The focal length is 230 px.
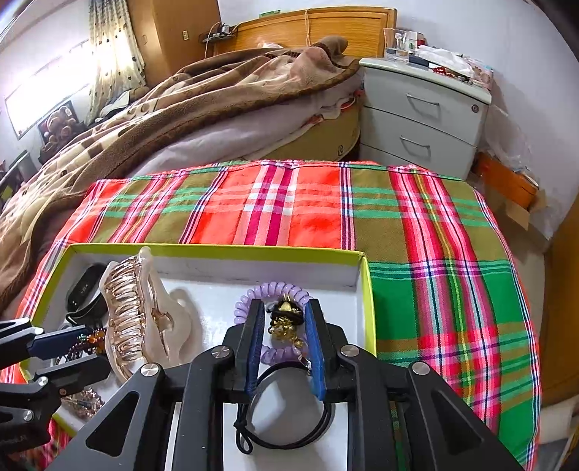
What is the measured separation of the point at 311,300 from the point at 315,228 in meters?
0.080

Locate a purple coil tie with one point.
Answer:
[273,289]

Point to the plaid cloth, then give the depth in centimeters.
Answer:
(437, 259), 15.0 centimeters

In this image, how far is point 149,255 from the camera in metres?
0.125

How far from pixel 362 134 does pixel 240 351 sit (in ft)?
2.617

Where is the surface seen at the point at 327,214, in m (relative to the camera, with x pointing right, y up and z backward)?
(0.032, 0.017, -0.191)

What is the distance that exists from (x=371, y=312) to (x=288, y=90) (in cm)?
56.9

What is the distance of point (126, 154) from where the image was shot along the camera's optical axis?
38.5 cm

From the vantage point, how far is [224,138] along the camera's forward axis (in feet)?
1.468

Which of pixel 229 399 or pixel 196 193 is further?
pixel 196 193

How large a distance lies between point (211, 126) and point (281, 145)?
18.9 cm

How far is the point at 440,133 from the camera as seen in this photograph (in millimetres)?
525

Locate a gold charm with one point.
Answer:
(286,324)

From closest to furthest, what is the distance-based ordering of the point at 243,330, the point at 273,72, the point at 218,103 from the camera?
the point at 243,330, the point at 218,103, the point at 273,72

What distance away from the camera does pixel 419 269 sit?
150 millimetres

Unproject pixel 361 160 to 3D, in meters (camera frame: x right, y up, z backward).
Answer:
(0.259, 0.269, -0.784)

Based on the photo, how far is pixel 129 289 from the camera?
104 mm

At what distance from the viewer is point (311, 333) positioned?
9.2 cm

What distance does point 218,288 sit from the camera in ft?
0.500
